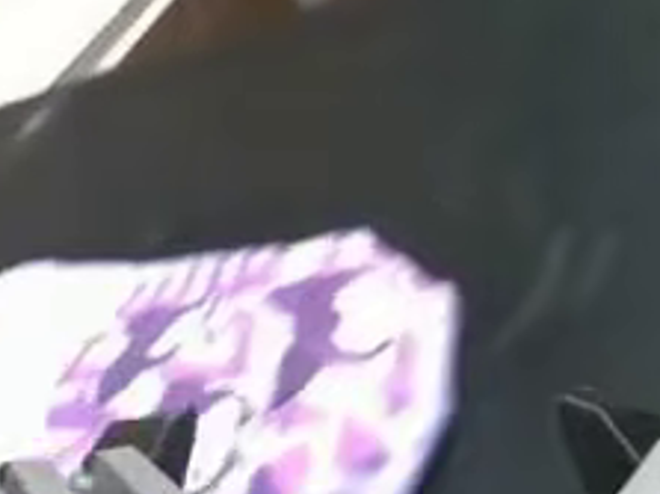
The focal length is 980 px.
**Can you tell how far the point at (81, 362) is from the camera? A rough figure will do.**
From where the picture was taken, the point at (81, 362) is about 41 centimetres away.

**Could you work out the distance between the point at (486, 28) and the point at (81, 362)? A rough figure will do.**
Going straight from the point at (486, 28) to the point at (81, 362) covers 24 centimetres.

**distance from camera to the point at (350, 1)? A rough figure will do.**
The point at (350, 1) appears at a camera distance of 57 centimetres.

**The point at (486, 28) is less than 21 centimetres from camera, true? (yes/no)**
No.

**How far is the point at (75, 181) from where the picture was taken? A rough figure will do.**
The point at (75, 181) sits 59 centimetres from the camera.

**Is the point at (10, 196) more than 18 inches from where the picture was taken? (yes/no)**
Yes.

